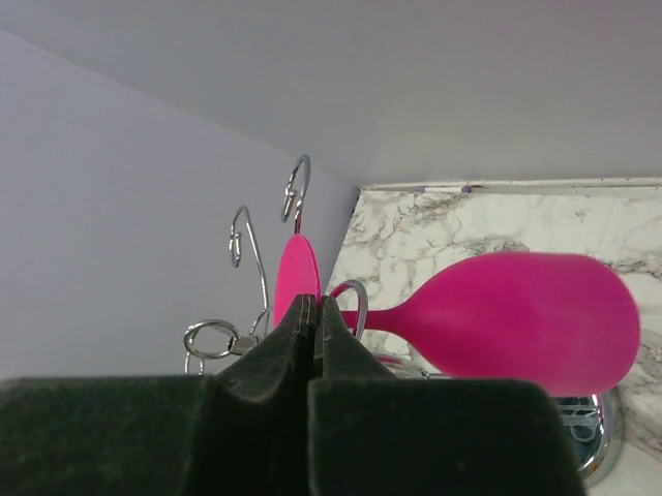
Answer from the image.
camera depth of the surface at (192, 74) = 21.5 inches
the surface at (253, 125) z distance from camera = 27.4 inches
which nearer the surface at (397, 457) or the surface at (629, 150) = the surface at (397, 457)
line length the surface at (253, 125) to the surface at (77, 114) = 11.5 inches
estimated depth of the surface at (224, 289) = 32.3 inches
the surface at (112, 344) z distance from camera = 29.0 inches
